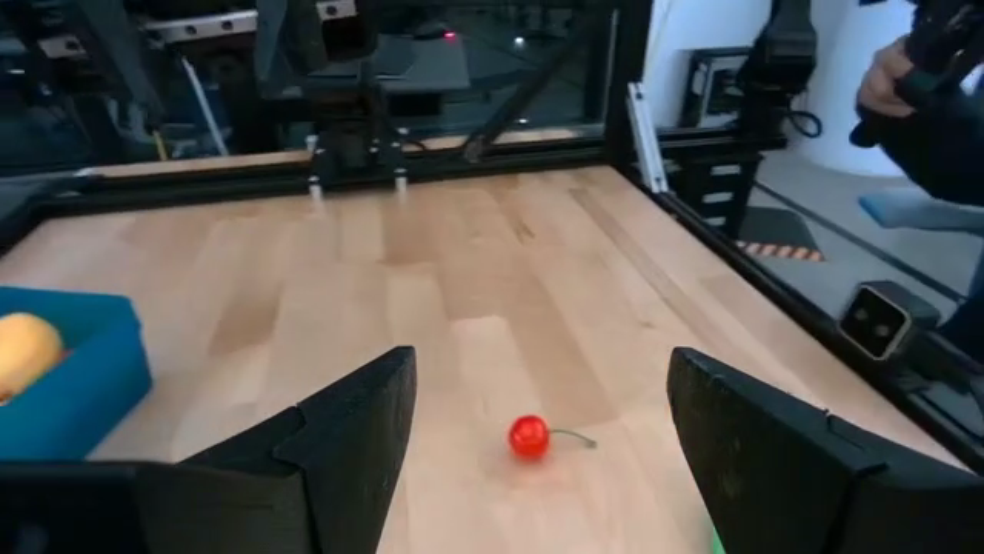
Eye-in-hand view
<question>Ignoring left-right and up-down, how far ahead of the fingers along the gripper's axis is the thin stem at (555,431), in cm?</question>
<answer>Roughly 17.1 centimetres ahead of the tips.</answer>
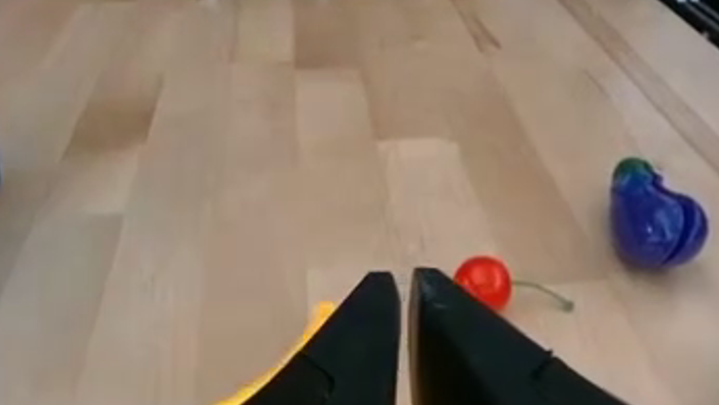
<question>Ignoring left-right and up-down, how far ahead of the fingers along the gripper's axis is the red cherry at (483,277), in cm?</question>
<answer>Roughly 16.0 centimetres ahead of the tips.</answer>
